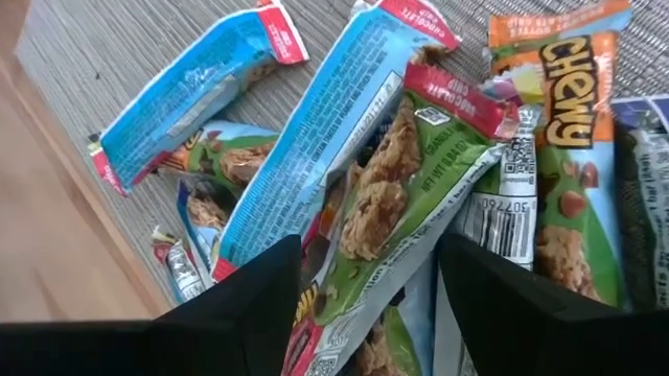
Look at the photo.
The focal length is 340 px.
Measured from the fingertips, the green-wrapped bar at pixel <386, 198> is 17mm away.
